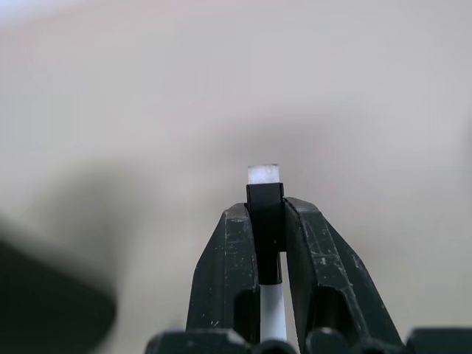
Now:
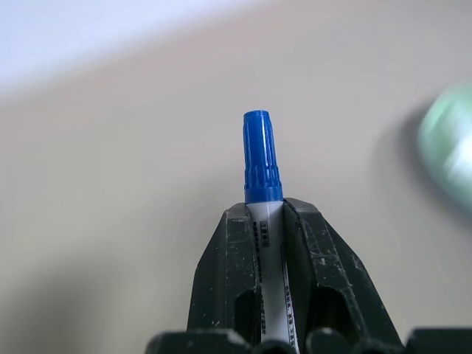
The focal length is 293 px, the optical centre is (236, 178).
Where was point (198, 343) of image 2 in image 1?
on the gripper
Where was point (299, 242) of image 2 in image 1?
on the gripper
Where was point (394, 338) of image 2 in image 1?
on the gripper
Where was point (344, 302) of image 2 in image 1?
on the gripper
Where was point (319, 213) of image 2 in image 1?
on the gripper
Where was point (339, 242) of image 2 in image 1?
on the gripper
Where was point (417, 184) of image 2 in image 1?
out of view
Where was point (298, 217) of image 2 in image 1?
on the gripper
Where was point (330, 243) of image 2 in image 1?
on the gripper
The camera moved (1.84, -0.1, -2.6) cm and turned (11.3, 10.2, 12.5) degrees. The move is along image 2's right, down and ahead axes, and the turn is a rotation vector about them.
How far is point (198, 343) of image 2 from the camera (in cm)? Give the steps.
Match in image 1: it moves with the camera, so can't triangulate
Depth ≈ 4.9 cm
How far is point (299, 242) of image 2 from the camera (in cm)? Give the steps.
Match in image 1: it moves with the camera, so can't triangulate
Depth ≈ 7.5 cm
